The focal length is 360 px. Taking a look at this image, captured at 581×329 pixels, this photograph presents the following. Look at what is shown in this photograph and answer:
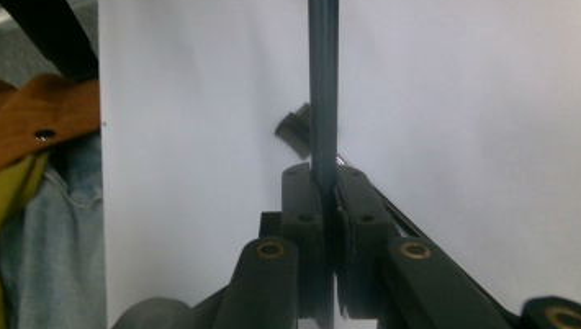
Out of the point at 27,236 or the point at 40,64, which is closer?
the point at 27,236

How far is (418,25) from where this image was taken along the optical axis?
215 mm

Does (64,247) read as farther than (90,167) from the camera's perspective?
No

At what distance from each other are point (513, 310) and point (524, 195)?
0.176 feet

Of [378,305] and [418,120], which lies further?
[418,120]

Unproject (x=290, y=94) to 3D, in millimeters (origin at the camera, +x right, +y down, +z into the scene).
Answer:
(0, -41, 207)

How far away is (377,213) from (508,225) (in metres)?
0.12

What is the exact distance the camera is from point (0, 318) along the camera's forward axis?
214 millimetres

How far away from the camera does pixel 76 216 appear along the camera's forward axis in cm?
26.7

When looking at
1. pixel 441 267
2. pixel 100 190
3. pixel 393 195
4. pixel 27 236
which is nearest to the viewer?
pixel 441 267

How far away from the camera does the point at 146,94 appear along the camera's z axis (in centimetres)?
21.9

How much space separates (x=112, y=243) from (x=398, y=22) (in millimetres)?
207

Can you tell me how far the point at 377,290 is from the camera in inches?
3.08

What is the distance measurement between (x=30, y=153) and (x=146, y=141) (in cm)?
10.8

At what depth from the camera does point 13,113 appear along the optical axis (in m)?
0.27

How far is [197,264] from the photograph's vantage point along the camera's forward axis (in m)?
0.17

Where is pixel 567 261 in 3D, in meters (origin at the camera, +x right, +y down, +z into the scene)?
(0.123, 0.043, 0.156)

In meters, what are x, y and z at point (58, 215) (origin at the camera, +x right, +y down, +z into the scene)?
(-0.166, 0.036, 0.250)

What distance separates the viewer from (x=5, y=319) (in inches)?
8.67

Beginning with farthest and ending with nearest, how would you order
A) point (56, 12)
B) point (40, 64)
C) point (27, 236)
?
point (40, 64)
point (56, 12)
point (27, 236)

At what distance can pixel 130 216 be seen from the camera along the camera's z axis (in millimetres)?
189

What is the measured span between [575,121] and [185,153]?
20.6 cm

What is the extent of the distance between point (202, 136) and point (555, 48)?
204mm
